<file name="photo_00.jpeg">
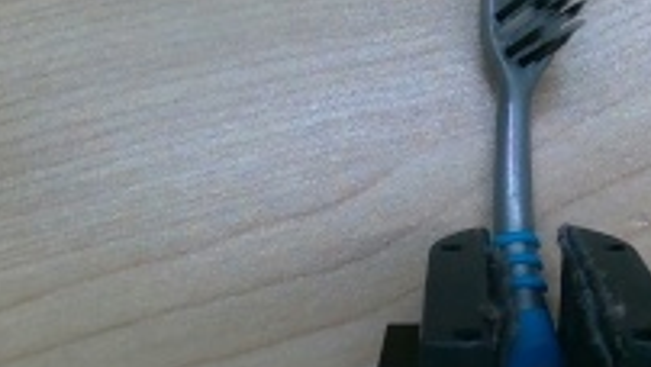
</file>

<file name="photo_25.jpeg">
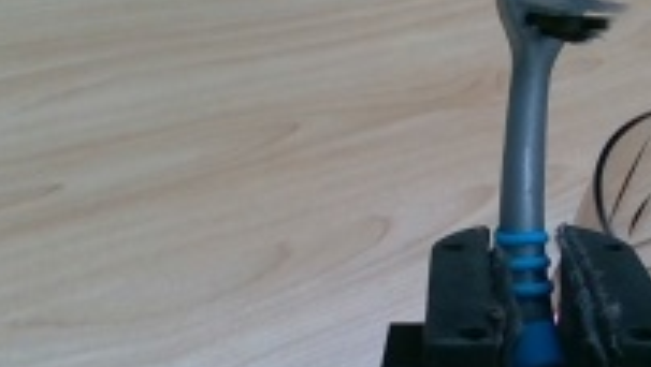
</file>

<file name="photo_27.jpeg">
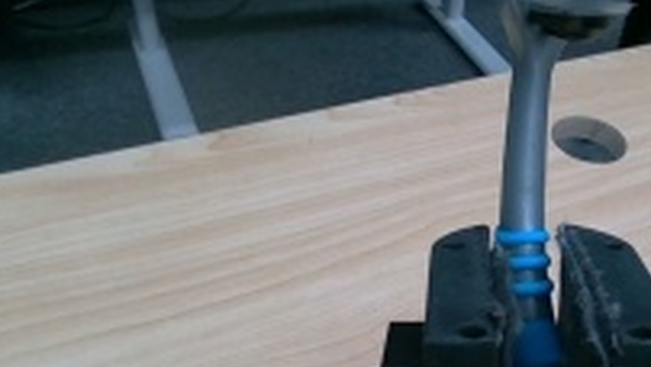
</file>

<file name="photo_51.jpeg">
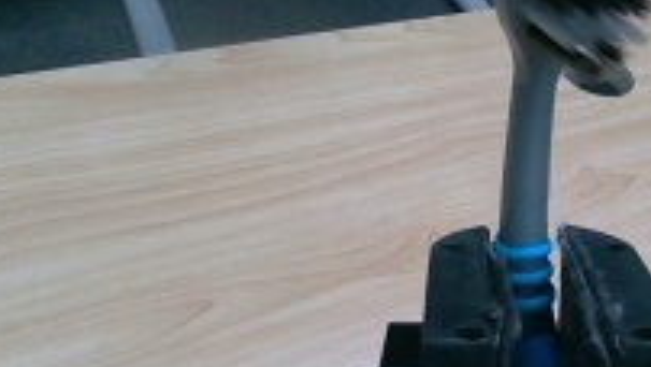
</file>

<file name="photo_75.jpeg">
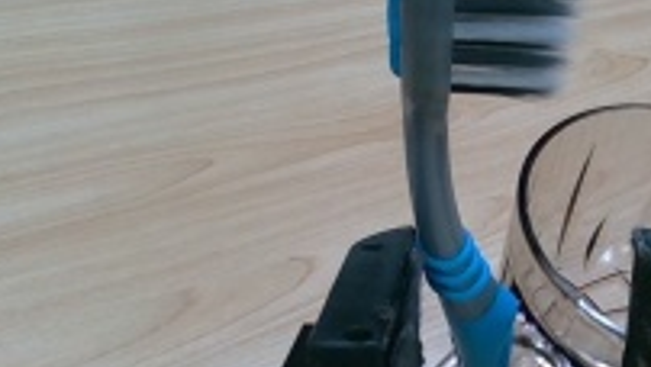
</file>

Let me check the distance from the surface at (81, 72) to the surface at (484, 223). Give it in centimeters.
18.7 cm
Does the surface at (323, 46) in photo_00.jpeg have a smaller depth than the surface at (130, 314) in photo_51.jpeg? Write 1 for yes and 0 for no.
1
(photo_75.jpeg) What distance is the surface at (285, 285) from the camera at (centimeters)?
25.0 cm
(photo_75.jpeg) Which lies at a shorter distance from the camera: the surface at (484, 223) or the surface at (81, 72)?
the surface at (484, 223)
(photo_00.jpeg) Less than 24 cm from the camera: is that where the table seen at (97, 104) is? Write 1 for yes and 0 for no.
1
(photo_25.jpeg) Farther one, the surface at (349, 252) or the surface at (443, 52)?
the surface at (443, 52)
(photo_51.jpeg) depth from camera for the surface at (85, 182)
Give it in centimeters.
34.5 cm
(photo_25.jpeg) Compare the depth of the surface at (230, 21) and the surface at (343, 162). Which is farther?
the surface at (230, 21)
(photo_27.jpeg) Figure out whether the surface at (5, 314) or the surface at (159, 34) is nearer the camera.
the surface at (5, 314)
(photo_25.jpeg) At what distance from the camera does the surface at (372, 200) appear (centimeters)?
29.7 cm
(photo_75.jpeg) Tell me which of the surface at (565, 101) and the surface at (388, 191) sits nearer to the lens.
the surface at (388, 191)
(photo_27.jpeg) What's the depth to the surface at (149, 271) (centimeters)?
34.7 cm
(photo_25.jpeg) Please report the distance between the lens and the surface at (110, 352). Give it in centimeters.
25.6 cm
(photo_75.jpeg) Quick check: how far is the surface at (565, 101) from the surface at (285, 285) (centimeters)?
17.0 cm
